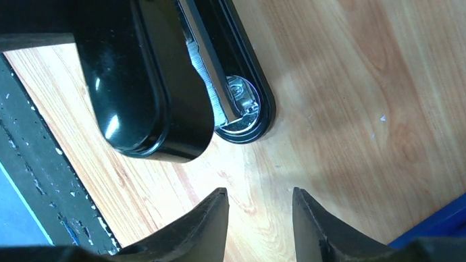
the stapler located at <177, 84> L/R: left
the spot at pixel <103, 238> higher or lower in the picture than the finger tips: lower
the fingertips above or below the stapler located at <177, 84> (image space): below
